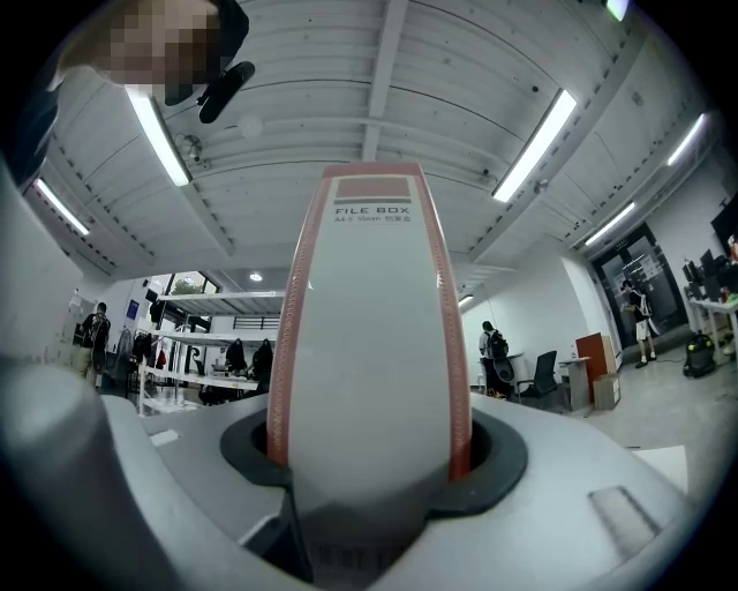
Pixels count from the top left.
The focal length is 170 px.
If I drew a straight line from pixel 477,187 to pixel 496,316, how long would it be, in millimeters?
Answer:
2757 mm
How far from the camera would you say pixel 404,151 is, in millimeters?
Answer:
1302 mm
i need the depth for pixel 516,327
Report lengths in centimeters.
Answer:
276.0 cm
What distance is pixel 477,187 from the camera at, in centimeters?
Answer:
159.4 cm
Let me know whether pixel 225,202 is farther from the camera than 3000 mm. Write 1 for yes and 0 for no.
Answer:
0
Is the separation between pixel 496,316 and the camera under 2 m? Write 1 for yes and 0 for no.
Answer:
0
